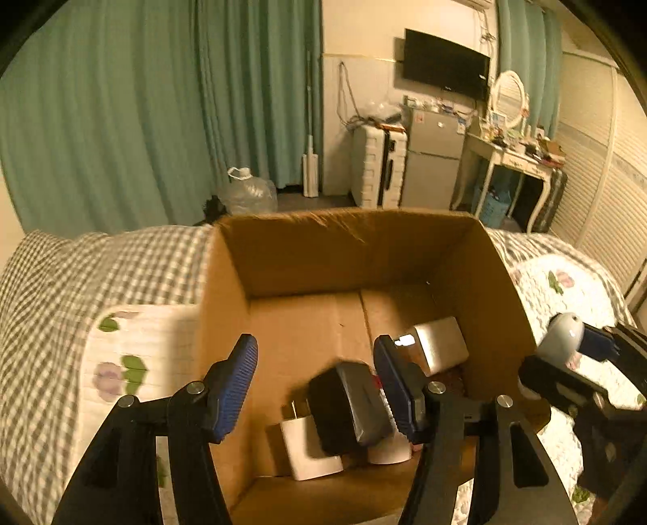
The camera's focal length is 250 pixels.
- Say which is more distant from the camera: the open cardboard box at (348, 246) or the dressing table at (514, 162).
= dressing table
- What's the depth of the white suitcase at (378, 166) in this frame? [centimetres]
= 141
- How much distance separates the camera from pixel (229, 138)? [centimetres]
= 168
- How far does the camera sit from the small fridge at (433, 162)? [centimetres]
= 138
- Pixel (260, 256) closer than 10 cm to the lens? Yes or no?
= No
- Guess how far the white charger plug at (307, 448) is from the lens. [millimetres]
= 151
